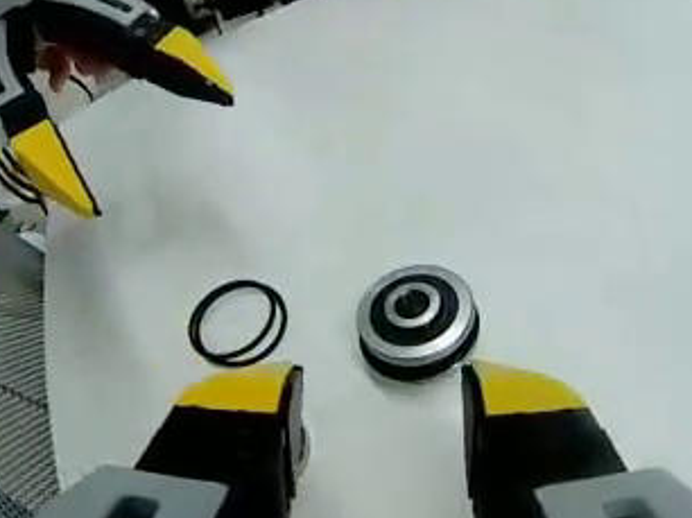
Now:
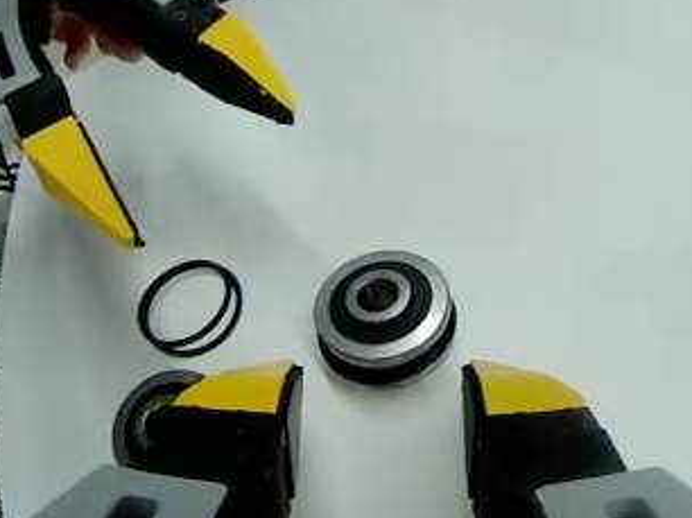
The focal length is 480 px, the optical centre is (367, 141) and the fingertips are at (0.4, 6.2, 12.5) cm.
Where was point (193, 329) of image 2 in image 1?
[242, 342]
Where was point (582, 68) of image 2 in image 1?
[580, 88]
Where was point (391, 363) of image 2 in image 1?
[424, 362]
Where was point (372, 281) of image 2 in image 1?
[406, 292]
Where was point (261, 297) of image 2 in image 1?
[304, 310]
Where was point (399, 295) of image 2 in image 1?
[430, 303]
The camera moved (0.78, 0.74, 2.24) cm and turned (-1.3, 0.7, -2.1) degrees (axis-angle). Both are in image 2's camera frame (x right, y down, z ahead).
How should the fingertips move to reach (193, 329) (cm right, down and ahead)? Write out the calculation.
Match in image 1: (242, 342)
Lens distortion: too large to triangulate
Depth by eye ~ 16.3 cm
Right of the camera ~ -6.6 cm
Down from the camera ~ 7.1 cm
From the fingertips = (right, down, depth) - fingertips = (-6.6, 7.1, 16.3) - (0.4, 6.2, 12.5) = (-7.0, 0.9, 3.8) cm
Between the fingers? no
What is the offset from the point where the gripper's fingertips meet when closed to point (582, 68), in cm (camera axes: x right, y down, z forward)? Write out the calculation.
Match in image 1: (580, 88)
Lens distortion: too large to triangulate
Depth by eye ~ 25.8 cm
Right of the camera ~ 12.5 cm
Down from the camera ~ -4.2 cm
From the fingertips = (right, down, depth) - fingertips = (12.5, -4.2, 25.8) - (0.4, 6.2, 12.5) = (12.1, -10.4, 13.3) cm
Between the fingers? no
